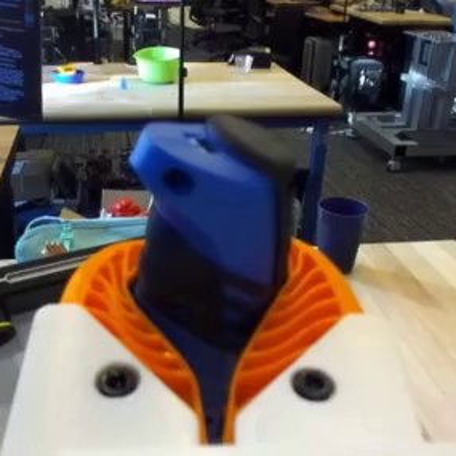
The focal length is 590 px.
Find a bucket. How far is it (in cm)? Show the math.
Position in the image: (156, 60)
Edges: (136, 65), (178, 65)
Apparent size = 178 - 136 = 42 px
Physical size ≈ 16.3 cm
Distance = focal length × physical size / apparent size = 590 × 16.3 / 42 = 229.0 cm
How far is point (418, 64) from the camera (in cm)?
394.2
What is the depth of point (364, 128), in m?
4.043
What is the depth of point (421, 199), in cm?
322.6
